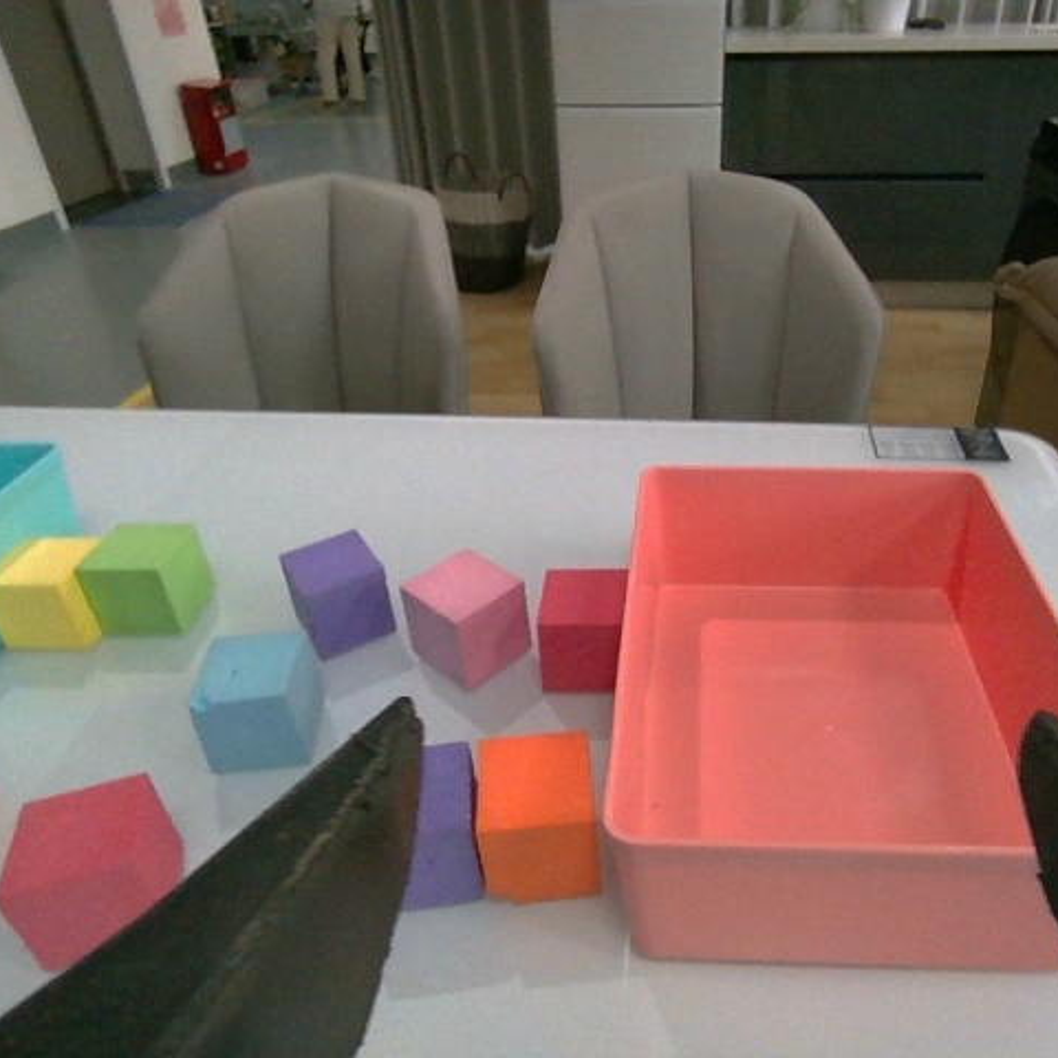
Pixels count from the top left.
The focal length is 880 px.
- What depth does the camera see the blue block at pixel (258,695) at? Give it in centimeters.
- Estimated at 50.6 cm.
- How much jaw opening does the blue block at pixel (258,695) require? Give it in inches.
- My estimate is 3.3 in.
